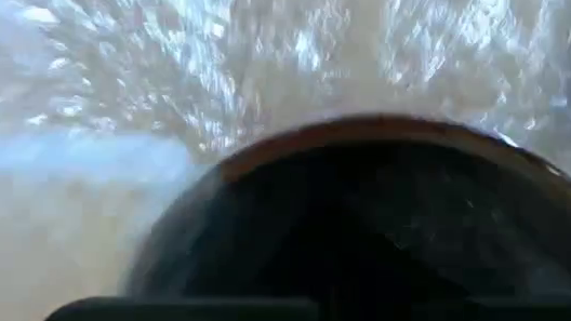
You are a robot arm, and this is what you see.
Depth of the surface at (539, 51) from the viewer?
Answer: ~0.136 metres
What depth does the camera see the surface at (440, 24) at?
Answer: ~0.135 metres
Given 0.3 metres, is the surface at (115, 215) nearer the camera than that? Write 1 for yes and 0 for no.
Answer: 1
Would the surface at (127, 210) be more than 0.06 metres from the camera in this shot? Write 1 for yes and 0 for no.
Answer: 1
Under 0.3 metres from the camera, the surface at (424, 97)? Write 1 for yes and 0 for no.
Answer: 1
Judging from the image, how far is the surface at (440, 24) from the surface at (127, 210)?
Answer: ~0.142 metres
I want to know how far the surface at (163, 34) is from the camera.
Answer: ~0.133 metres
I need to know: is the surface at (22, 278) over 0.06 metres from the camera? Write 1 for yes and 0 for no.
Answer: 1
